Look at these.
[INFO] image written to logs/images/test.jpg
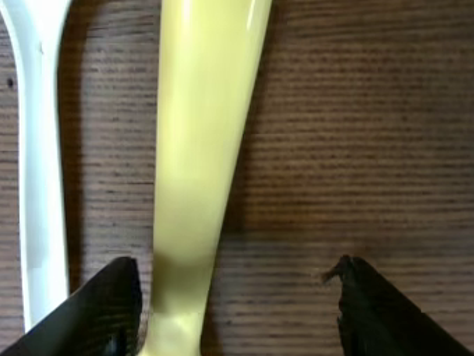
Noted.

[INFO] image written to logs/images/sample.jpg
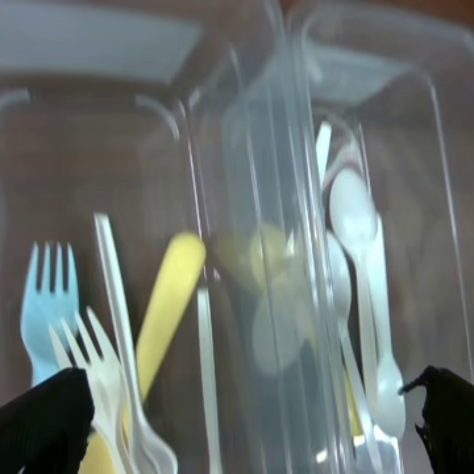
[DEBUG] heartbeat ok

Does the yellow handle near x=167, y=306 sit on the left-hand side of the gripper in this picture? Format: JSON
{"value": true}
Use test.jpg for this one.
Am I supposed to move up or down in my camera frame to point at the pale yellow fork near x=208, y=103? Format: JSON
{"value": "up"}
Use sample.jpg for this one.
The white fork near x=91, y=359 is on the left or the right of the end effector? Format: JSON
{"value": "left"}
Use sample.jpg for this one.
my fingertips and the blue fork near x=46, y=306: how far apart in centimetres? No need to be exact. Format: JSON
{"value_cm": 16}
